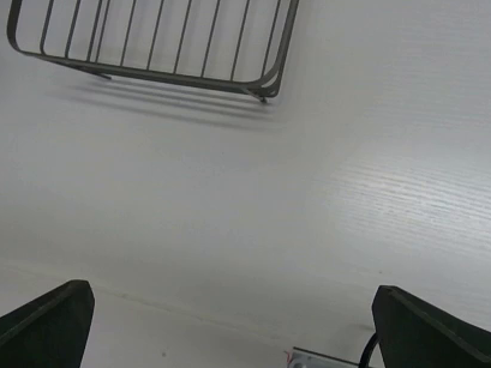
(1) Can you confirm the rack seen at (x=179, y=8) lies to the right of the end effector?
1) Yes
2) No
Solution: 2
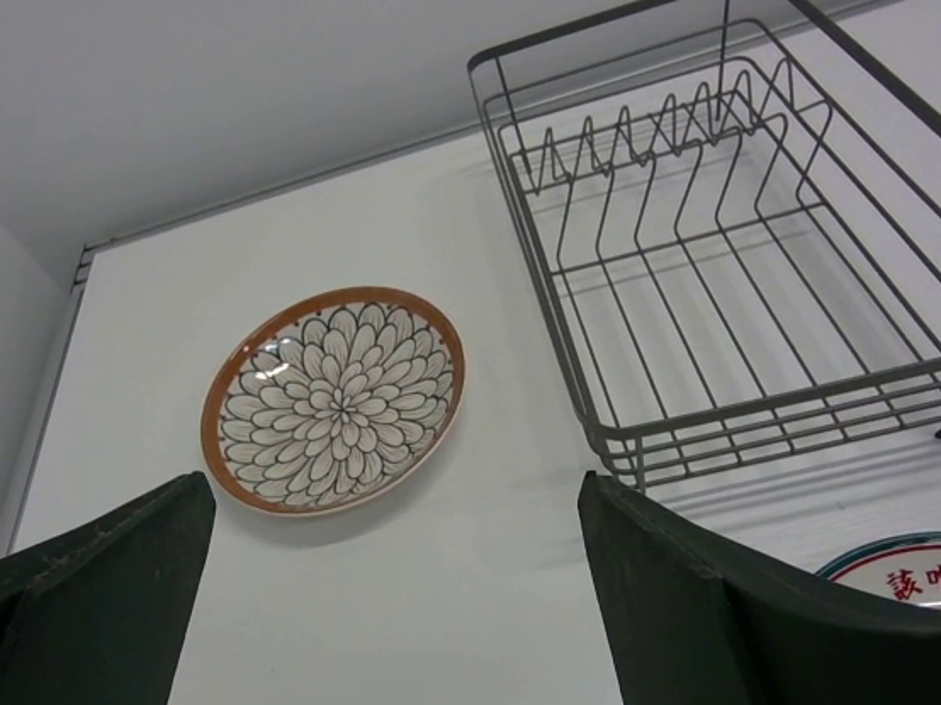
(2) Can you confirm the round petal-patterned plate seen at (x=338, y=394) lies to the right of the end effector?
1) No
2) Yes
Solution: 1
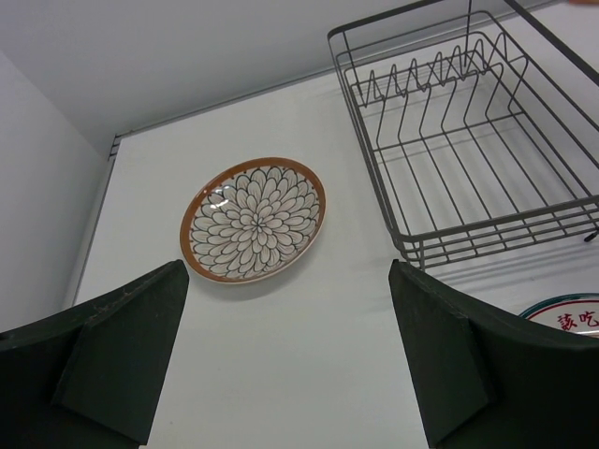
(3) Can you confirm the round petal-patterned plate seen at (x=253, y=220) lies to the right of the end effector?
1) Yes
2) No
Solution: 2
